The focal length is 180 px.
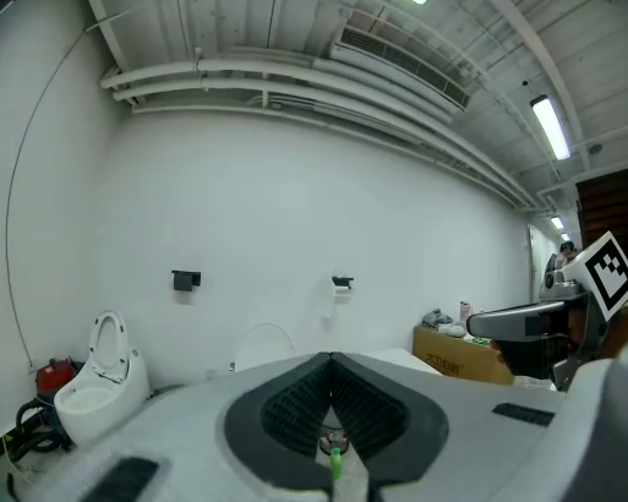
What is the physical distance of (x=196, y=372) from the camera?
1.129 metres

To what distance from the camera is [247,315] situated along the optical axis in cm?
128.6

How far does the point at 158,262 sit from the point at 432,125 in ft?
8.702

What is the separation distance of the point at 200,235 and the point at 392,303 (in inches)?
66.94

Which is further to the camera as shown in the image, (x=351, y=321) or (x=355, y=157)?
(x=355, y=157)

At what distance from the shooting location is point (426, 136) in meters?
1.550

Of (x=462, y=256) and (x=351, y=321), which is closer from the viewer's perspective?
(x=351, y=321)

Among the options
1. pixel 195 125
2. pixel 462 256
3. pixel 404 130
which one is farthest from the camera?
pixel 462 256

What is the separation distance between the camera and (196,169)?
4.348ft

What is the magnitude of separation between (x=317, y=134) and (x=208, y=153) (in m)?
0.989

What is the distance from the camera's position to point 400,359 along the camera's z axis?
1.202 m

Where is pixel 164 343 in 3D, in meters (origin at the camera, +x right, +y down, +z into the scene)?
(-1.148, 0.678, 1.106)

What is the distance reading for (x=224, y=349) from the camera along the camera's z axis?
3.968 feet

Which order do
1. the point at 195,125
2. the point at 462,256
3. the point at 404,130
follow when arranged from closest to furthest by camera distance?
the point at 195,125 < the point at 404,130 < the point at 462,256

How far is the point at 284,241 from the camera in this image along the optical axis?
141.6 centimetres

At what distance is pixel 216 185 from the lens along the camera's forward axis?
1347 millimetres

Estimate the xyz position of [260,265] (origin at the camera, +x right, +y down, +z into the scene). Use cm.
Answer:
(-40.1, 10.2, 135.3)

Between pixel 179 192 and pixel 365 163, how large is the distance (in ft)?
5.442

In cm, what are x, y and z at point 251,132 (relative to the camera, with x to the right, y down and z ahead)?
(-56.0, -105.0, 147.4)

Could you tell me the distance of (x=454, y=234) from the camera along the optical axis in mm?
1884

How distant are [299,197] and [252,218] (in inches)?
15.98

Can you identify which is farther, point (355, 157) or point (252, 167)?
point (355, 157)

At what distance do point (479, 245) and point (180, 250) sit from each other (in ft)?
10.986
